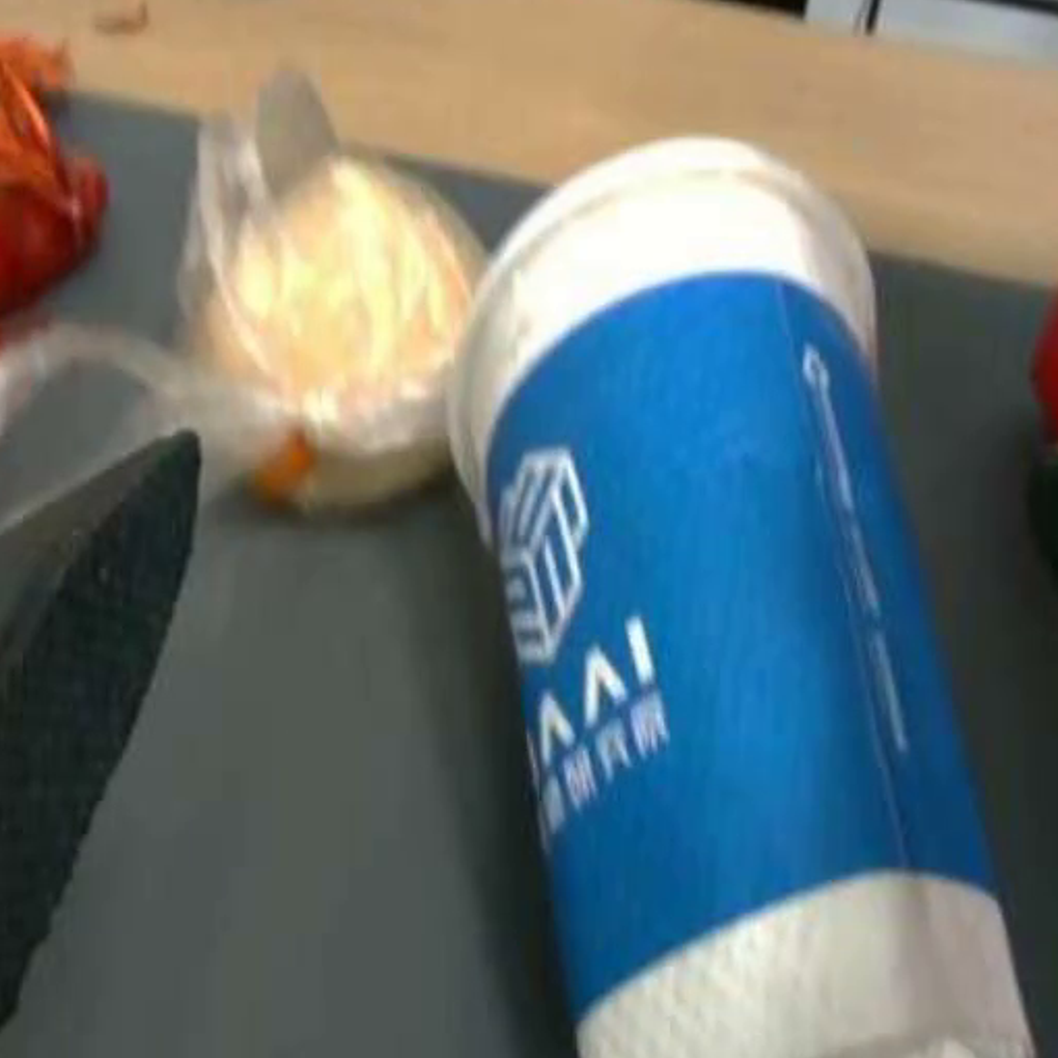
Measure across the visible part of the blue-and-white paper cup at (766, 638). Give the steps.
Real size ≈ 6.8 cm
Edge pixels: (519, 689), (927, 605)
Apparent size = √((927 - 519)² + (689 - 605)²) = 417 px
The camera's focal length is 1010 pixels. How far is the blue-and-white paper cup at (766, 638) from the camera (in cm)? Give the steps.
Depth = focal length · real size / apparent size = 1010 · 6.8 / 417 = 16.5 cm
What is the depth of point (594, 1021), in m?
0.147
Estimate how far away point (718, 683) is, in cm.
14.9
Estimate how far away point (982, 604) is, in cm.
25.1
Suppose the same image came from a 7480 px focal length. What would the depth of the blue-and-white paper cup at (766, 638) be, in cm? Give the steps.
Depth = focal length · real size / apparent size = 7480 · 6.8 / 417 = 122.0 cm
